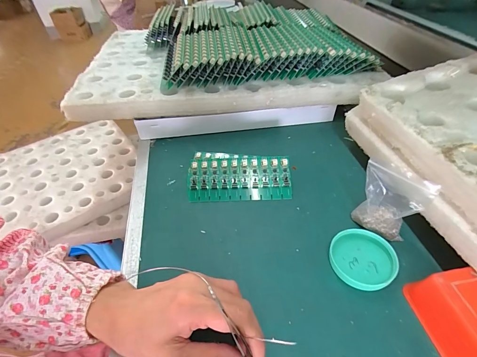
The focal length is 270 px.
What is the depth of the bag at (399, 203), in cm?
30.3
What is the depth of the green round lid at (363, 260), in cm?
29.8
